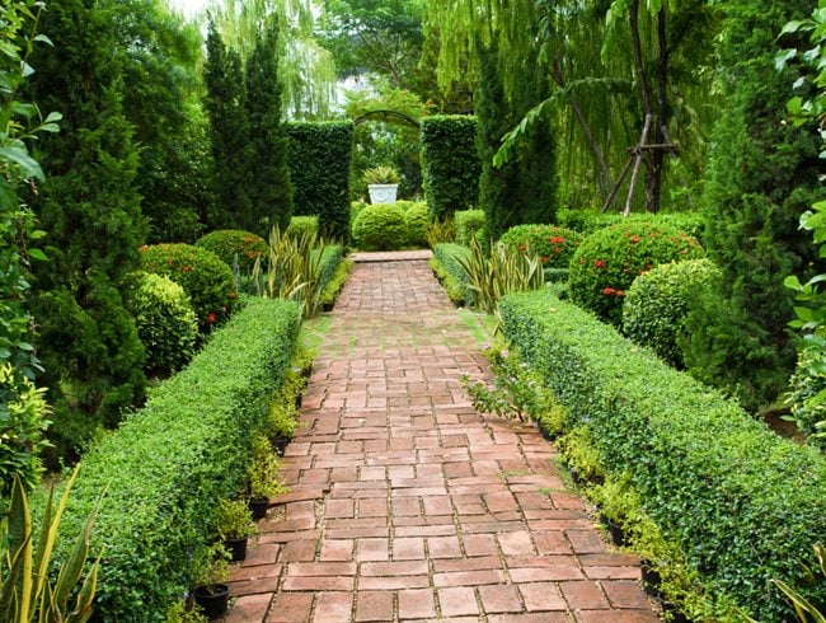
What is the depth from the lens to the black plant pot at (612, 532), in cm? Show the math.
Edge pixels: (602, 514), (620, 546)
True size across the view ≈ 17.0 cm
Apparent size = √((620 − 602)² + (546 − 514)²) = 37 px
Focal length ≈ 750 px
Distance = focal length × true size ÷ apparent size = 750 × 17.0 ÷ 37 = 344.6 cm
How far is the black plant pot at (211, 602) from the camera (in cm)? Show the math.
Edge pixels: (212, 584), (211, 620)
True size across the view ≈ 14.0 cm
Apparent size = √((212 − 211)² + (620 − 584)²) = 36 px
Distance = focal length × true size ÷ apparent size = 750 × 14.0 ÷ 36 = 291.7 cm
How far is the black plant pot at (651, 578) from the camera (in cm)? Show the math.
Edge pixels: (649, 561), (653, 596)
True size across the view ≈ 14.1 cm
Apparent size = √((653 − 649)² + (596 − 561)²) = 35 px
Distance = focal length × true size ÷ apparent size = 750 × 14.1 ÷ 35 = 302.1 cm
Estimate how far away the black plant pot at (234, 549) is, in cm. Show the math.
Edge pixels: (236, 538), (236, 562)
True size across the view ≈ 10.7 cm
Apparent size = 562 − 538 = 24 px
Distance = focal length × true size ÷ apparent size = 750 × 10.7 ÷ 24 = 334.4 cm
